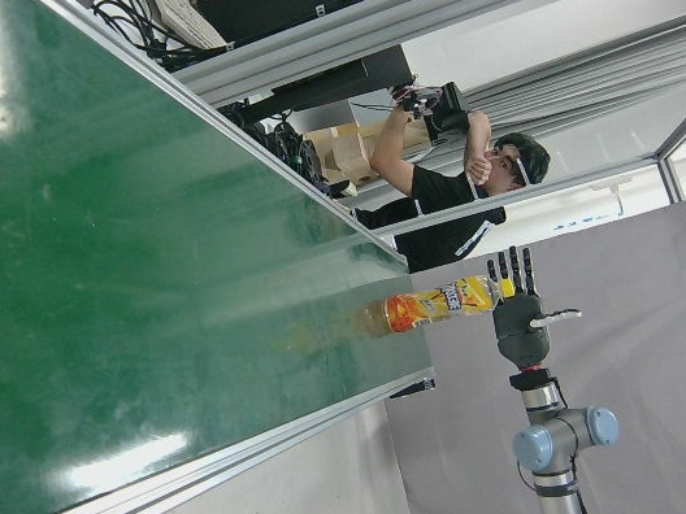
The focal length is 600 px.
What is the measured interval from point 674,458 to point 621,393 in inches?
7.45

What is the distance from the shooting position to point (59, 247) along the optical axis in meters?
0.265

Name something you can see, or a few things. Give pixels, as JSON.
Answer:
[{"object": "bottle", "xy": [444, 305]}]

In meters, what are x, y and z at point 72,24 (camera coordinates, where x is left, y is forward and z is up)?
(0.150, 0.321, 0.129)

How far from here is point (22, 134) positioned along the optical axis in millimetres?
261

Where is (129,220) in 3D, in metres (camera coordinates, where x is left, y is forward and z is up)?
(0.119, 0.329, 0.021)

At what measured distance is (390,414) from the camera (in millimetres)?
1765

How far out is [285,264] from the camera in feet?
1.898

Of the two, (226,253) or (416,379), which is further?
(416,379)

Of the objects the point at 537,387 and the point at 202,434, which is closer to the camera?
the point at 202,434

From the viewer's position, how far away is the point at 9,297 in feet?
0.753

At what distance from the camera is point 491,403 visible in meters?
1.681

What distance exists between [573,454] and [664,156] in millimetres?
875

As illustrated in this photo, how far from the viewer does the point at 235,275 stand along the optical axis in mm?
455

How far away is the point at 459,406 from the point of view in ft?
5.585

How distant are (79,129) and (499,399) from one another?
1553 millimetres

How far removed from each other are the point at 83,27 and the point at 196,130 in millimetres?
130

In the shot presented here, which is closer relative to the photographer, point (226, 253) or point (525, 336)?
point (226, 253)
